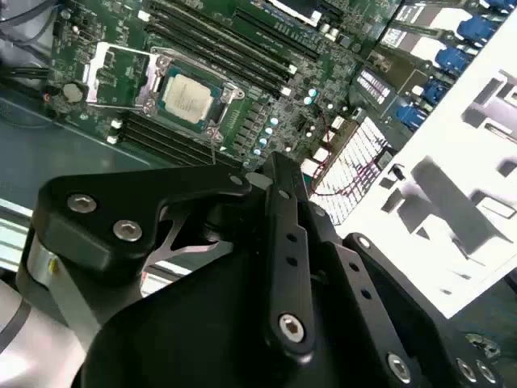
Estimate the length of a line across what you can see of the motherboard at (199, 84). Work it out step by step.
Real size: about 30.0 cm
Opposite edges: (48, 84), (350, 84)
Apparent size = 350 - 48 = 302 px
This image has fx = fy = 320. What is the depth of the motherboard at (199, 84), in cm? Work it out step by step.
Depth = focal length * real size / apparent size = 320 * 30.0 / 302 = 31.8 cm
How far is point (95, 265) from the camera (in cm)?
6.9
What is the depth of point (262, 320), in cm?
6.3
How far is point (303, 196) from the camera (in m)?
0.135
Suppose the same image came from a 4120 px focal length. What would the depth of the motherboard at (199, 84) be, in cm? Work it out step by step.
Depth = focal length * real size / apparent size = 4120 * 30.0 / 302 = 409.3 cm
